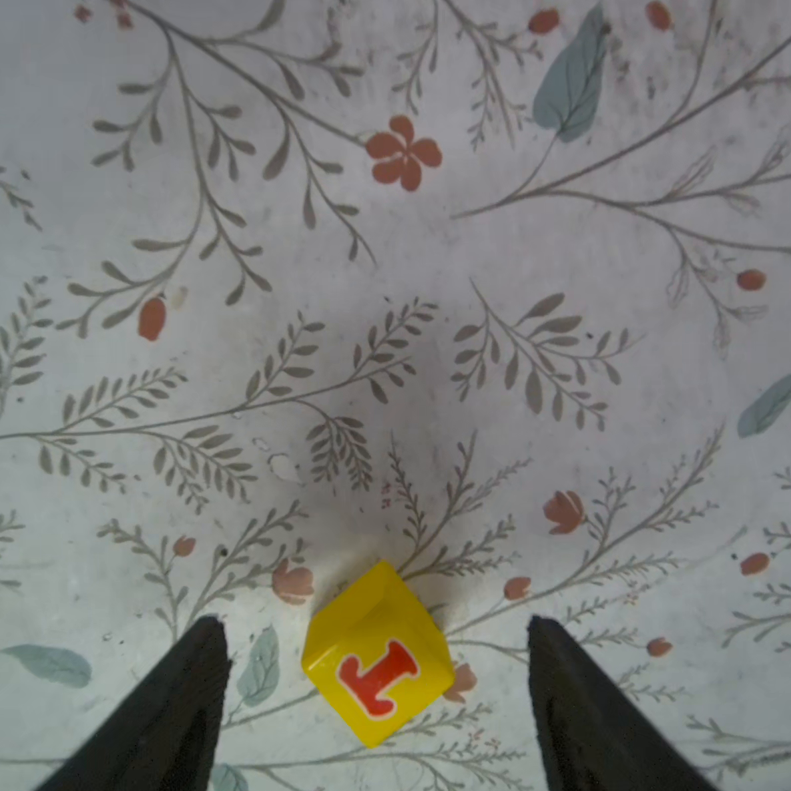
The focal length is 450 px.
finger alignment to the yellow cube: 1 millimeter left, 18 millimeters down
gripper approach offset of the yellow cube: 12 millimeters
